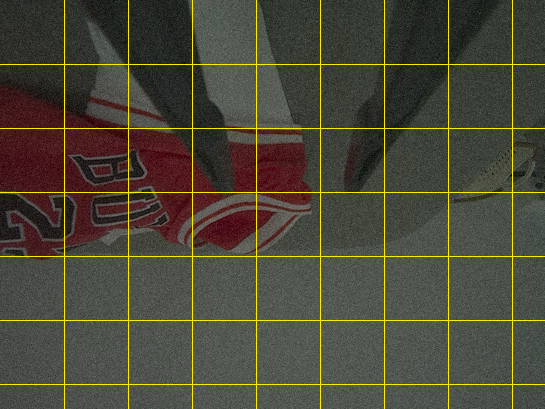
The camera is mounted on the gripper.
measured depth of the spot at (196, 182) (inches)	8.3
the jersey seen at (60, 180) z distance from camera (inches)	9.0
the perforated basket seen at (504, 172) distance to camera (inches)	26.4
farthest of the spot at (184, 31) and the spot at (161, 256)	spot at (161, 256)
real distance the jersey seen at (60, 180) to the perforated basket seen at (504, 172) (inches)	35.2
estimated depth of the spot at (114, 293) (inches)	23.1
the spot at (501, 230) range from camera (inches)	27.2
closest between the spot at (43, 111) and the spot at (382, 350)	spot at (43, 111)
